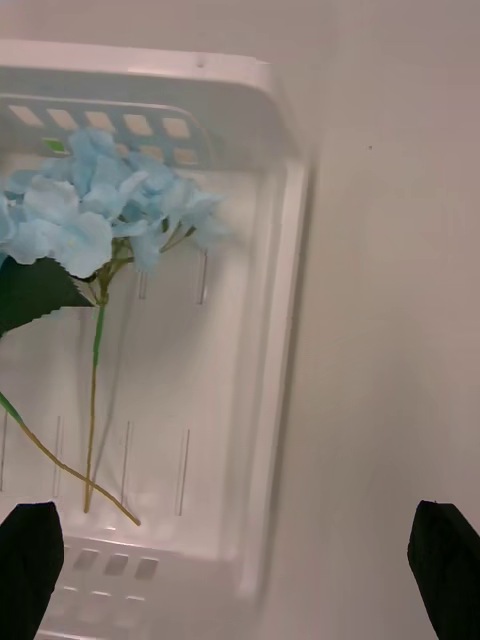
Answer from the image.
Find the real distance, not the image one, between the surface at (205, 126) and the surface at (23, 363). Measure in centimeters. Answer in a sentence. The Euclidean distance from the surface at (205, 126) to the surface at (23, 363) measures 24.2 cm.
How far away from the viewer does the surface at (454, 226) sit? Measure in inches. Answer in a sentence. The range from the camera to the surface at (454, 226) is 12.3 in.
